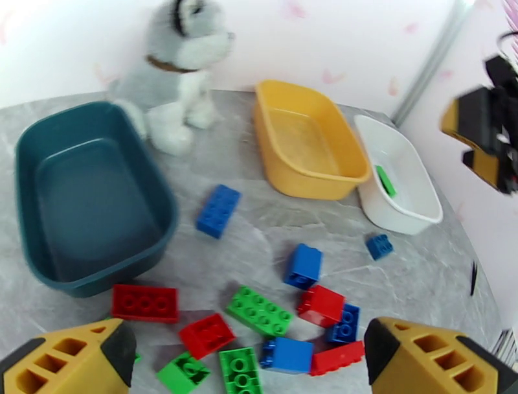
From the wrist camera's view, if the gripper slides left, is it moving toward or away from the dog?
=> toward
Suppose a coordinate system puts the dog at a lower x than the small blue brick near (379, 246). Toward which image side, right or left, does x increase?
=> right
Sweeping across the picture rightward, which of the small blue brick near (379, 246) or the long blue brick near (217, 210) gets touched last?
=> the small blue brick
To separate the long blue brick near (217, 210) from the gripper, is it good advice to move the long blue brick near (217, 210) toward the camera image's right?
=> no
